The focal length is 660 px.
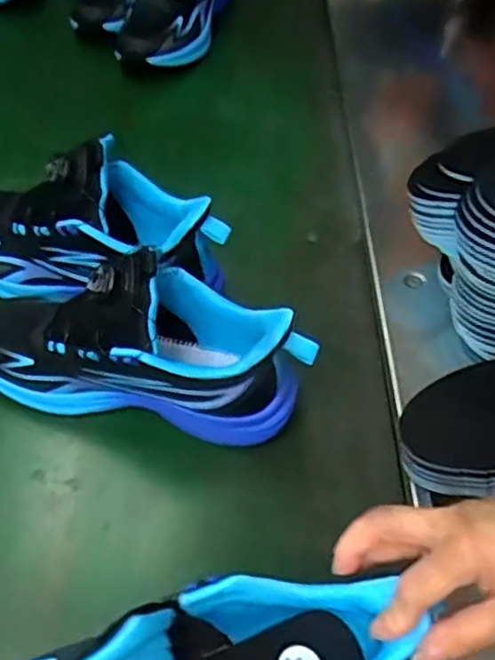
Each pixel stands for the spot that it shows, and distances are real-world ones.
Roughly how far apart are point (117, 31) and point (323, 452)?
627mm

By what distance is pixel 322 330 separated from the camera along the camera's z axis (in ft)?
1.90

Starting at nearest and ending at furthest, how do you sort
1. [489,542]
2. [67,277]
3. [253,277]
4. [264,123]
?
[489,542]
[67,277]
[253,277]
[264,123]

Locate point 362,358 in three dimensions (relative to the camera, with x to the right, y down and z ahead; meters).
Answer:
(0.095, 0.024, 0.559)

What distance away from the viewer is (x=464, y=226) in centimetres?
47.9

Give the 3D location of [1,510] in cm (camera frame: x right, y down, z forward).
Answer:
(-18.5, 13.5, 48.5)

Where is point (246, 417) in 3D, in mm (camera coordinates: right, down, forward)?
(-1, 64, 486)

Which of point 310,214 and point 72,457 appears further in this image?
point 310,214

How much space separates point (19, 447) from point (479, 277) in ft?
1.22

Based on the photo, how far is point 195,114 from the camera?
789 mm

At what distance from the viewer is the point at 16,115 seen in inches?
34.62

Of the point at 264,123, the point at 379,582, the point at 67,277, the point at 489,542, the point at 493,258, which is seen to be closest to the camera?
the point at 489,542

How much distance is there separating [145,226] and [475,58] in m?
0.79

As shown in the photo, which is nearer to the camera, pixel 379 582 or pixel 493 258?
pixel 379 582

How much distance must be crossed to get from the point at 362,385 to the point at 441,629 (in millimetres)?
239

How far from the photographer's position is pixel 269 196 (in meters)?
0.71

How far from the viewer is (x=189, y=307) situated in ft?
1.60

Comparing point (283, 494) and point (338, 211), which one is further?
point (338, 211)

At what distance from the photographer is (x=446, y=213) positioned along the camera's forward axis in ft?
1.72

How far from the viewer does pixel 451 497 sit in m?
0.46

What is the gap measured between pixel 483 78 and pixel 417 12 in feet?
0.63

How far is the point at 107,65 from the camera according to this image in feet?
2.70

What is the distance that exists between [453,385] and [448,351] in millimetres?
79
